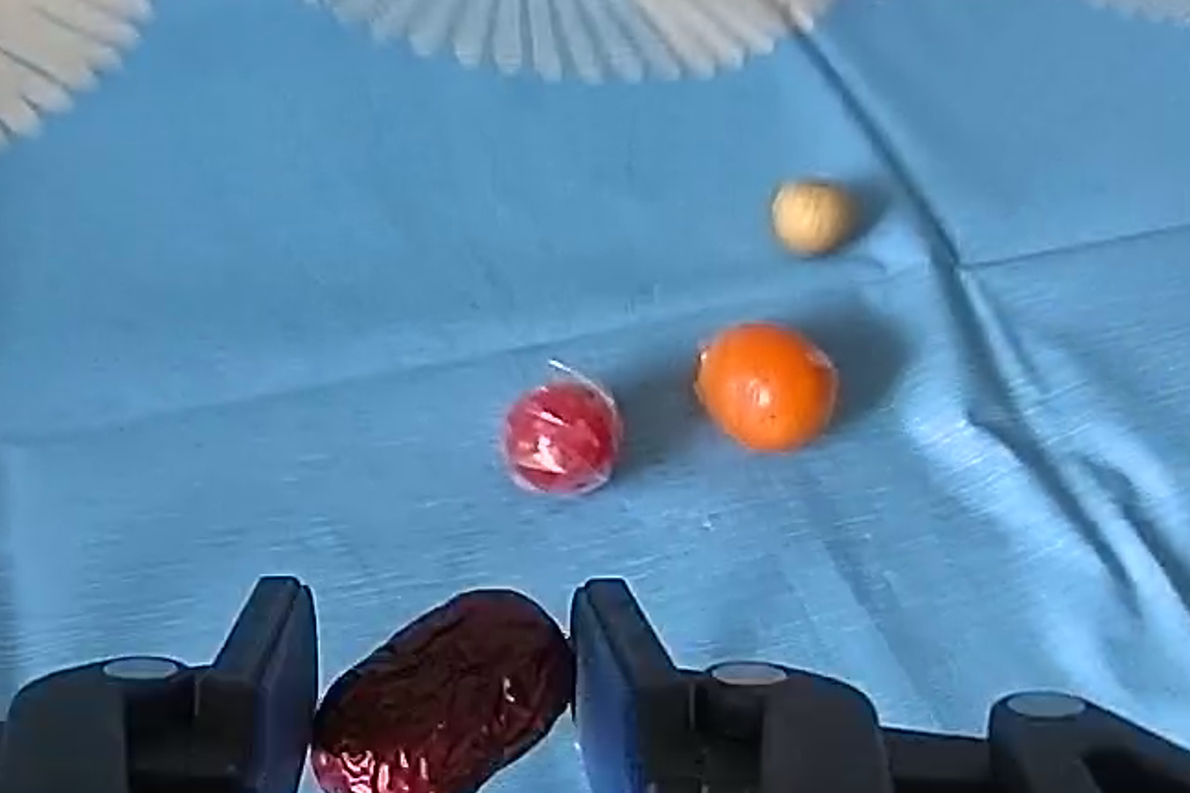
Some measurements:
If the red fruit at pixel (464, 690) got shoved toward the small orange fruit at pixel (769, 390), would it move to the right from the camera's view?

yes

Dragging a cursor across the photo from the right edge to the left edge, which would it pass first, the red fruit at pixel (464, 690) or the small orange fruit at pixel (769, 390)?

the small orange fruit

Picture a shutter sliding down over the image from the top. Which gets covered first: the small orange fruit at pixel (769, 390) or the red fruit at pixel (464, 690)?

the small orange fruit

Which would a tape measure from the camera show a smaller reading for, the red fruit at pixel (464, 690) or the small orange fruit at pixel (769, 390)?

the red fruit

